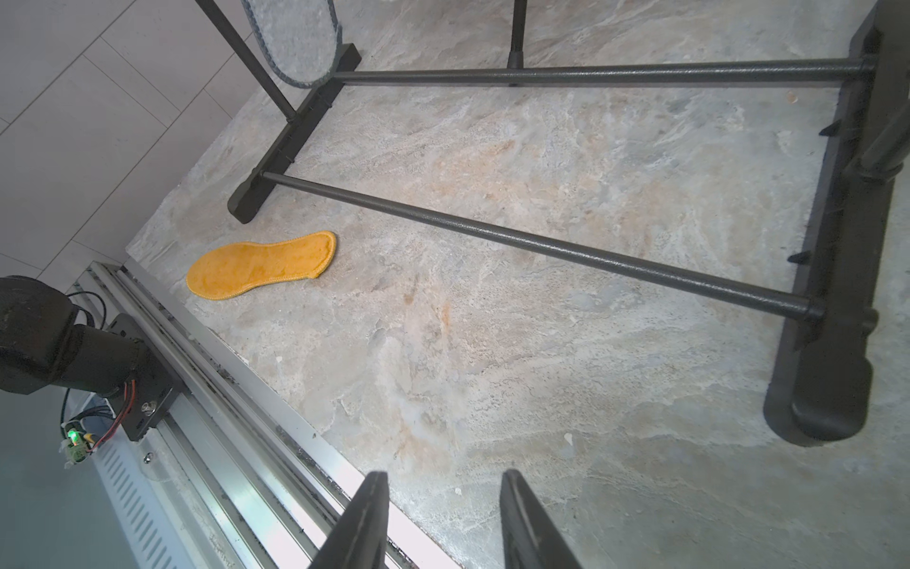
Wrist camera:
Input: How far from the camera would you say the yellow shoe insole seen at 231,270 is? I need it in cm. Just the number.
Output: 40.0
